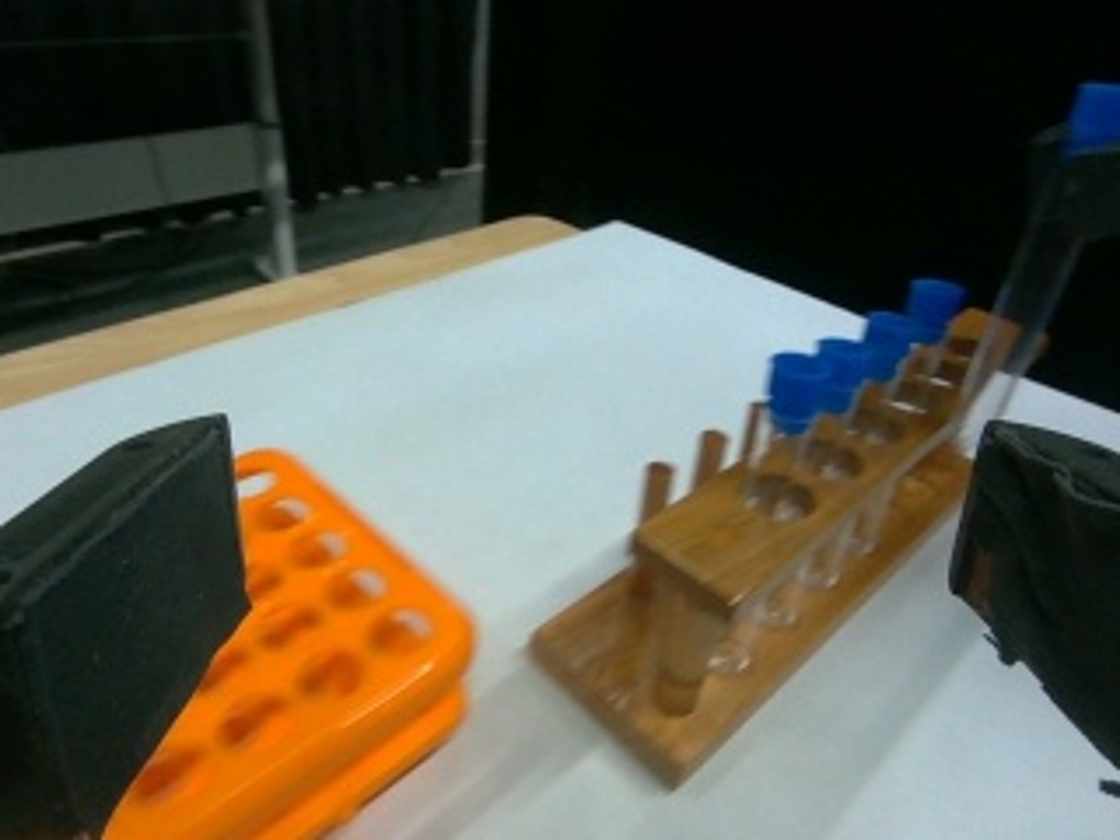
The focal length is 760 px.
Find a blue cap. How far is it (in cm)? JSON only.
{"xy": [1111, 110], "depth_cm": 20.4}
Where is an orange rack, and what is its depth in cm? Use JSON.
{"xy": [327, 705], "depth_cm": 19.9}
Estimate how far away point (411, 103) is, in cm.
245.4
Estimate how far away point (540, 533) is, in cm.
33.1
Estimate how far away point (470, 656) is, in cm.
22.2
